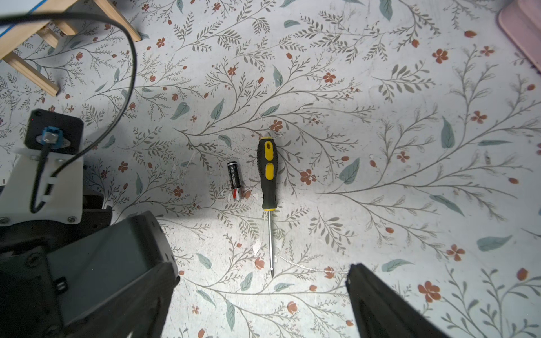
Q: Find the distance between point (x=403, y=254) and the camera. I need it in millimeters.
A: 206
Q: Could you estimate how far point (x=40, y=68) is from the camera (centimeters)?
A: 36.9
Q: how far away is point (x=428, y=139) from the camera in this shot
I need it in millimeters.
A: 218
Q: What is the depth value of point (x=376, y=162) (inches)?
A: 8.9
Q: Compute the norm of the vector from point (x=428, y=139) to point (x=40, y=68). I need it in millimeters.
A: 659
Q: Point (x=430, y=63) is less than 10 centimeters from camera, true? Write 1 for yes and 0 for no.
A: 0
